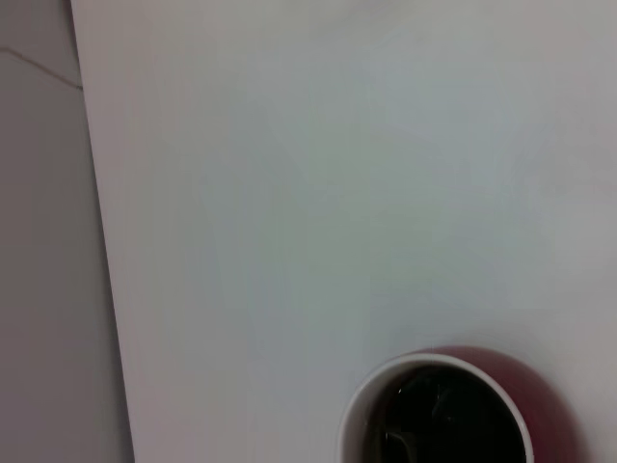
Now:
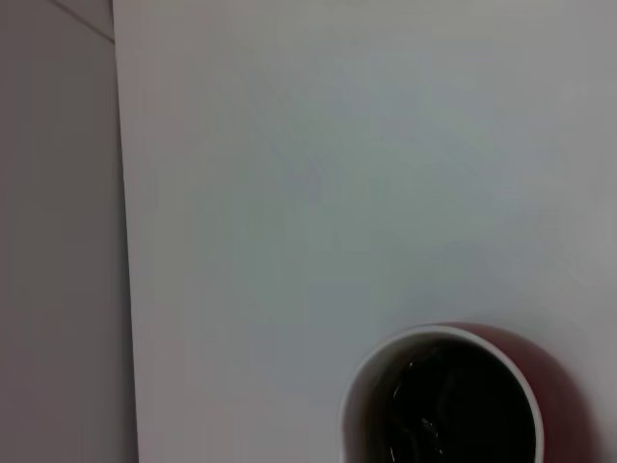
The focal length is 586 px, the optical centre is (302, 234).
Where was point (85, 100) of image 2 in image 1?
[58, 149]
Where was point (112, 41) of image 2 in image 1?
[80, 88]
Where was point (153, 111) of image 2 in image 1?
[127, 155]
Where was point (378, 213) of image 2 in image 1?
[356, 242]
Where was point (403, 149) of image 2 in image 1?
[375, 178]
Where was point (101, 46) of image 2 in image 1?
[70, 94]
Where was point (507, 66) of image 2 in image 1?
[466, 95]
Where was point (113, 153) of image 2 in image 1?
[90, 199]
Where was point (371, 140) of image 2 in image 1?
[344, 172]
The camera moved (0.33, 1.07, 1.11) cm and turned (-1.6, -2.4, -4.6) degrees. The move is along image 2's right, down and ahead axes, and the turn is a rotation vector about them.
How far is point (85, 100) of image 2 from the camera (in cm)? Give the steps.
In image 1: (58, 149)
Lens distortion: small
Corrected for the turn = (58, 149) rotated by (1.6, 2.4, 4.6) degrees = (93, 116)
Shift in y = 116 - 100 = 16 px
Pixels from centre = 116 - 234 = -118 px
Depth = (focal length * move down - pixels from centre * move ahead) / shift = (586 * 1.07 - (-118) * 1.11) / 16 = (627.02 - (-130.98)) / 16 = 758 / 16 = 47.4 cm
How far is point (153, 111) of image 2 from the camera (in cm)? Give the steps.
In image 1: (127, 155)
Lens distortion: small
Corrected for the turn = (127, 155) rotated by (1.6, 2.4, 4.6) degrees = (160, 127)
Shift in y = 127 - 111 = 16 px
Pixels from centre = 127 - 234 = -107 px
Depth = (focal length * move down - pixels from centre * move ahead) / shift = (586 * 1.07 - (-107) * 1.11) / 16 = (627.02 - (-118.77)) / 16 = 745.79 / 16 = 46.6 cm
